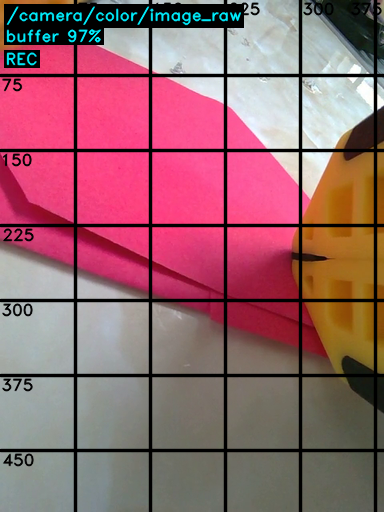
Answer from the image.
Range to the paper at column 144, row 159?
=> I'd say 9.0 centimetres.
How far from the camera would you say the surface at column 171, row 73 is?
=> I'd say 12.6 centimetres.
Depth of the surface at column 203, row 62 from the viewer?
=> Somewhere near 14.3 centimetres.
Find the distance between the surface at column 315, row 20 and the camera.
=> Estimated at 28.3 centimetres.
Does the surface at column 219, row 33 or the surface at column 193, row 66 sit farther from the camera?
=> It would be the surface at column 219, row 33.
